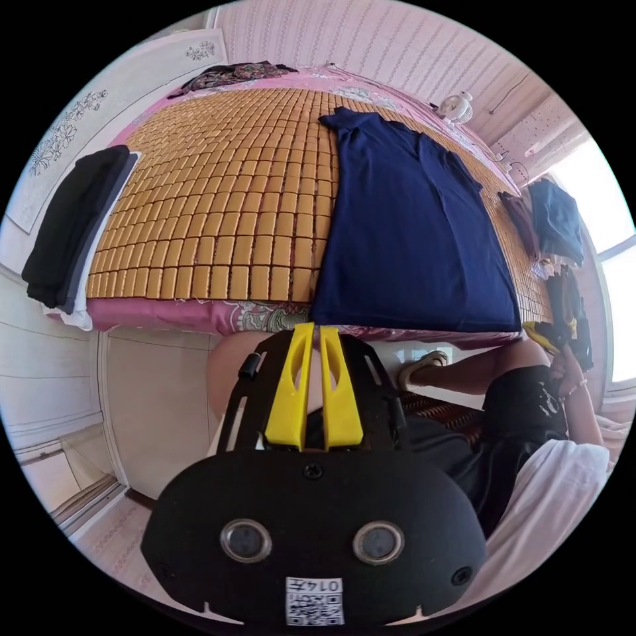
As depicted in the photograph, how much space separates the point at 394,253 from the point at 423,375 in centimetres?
62.8

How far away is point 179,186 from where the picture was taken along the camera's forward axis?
18.1 centimetres

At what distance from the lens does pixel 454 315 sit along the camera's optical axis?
0.243m

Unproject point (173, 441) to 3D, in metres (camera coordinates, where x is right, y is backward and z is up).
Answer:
(-0.600, -0.527, -0.472)

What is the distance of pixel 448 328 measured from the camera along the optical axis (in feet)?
0.817

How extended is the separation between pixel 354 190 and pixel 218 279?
8.54 inches

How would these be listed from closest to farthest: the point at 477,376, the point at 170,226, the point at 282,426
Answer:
1. the point at 282,426
2. the point at 170,226
3. the point at 477,376

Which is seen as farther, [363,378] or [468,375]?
[468,375]

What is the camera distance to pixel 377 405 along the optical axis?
0.233 feet

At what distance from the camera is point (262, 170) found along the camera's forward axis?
8.13 inches

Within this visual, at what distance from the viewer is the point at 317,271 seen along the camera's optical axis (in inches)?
7.81

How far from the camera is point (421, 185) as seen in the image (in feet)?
0.869

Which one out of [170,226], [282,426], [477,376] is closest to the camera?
[282,426]

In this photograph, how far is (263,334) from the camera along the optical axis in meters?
0.227

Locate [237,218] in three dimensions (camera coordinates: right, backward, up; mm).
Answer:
(-100, -189, 127)

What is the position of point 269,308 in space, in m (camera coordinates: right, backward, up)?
(-0.060, -0.209, 0.019)

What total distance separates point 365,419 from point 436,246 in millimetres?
287

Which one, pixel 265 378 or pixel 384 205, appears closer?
pixel 265 378

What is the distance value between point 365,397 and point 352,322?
141mm

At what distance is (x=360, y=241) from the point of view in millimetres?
214

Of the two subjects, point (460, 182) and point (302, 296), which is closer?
point (302, 296)

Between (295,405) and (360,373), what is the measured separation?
0.033 m

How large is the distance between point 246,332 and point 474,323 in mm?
360
